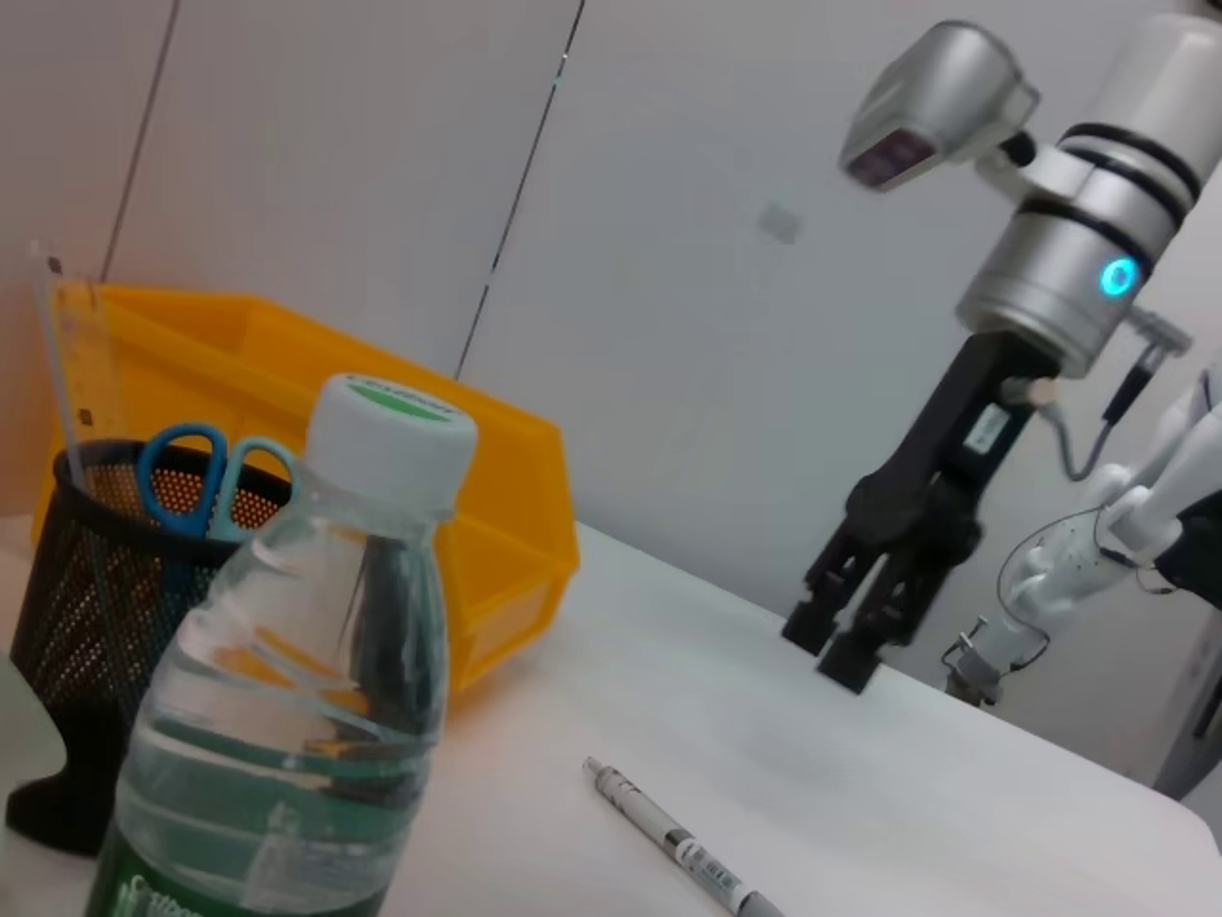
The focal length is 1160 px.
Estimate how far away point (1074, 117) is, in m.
0.804
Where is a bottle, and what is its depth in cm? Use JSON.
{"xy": [289, 726], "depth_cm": 21.5}
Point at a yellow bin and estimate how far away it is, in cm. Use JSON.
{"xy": [480, 554], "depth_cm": 57.0}
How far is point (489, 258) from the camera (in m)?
0.905
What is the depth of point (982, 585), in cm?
242.2
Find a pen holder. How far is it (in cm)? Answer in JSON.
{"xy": [96, 612], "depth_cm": 33.2}
